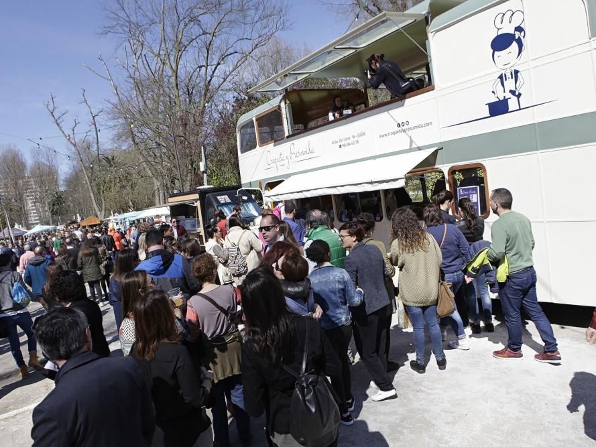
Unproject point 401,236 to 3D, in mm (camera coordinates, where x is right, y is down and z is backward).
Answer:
(1076, 133, -4657)

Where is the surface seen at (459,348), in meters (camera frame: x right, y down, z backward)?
(1.96, 1.51, -5.42)

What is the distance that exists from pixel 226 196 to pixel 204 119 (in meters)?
16.7

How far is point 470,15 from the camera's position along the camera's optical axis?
20.3 feet

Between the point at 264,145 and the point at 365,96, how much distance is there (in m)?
2.91

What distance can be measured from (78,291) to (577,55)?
5911mm

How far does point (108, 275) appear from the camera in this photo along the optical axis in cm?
1166

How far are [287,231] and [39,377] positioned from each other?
14.2 feet

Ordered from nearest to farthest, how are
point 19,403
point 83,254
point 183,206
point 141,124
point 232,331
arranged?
point 232,331 < point 19,403 < point 83,254 < point 183,206 < point 141,124

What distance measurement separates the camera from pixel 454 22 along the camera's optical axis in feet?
21.0

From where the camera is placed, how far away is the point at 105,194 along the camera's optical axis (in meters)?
50.8

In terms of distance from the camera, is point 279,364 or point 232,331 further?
point 232,331

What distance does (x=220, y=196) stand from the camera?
1449cm

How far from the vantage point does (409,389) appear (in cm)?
457

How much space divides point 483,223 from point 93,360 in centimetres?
513

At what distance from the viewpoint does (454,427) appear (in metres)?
3.79

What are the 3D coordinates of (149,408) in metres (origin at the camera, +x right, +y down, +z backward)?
(-0.75, 0.94, -2.26)

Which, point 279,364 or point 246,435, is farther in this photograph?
point 246,435

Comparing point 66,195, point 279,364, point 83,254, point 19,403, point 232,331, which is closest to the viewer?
point 279,364

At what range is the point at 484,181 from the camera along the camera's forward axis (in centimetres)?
638

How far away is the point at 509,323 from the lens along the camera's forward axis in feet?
15.6

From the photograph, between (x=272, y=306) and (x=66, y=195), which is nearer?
(x=272, y=306)

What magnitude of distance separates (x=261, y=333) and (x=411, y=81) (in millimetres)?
6419
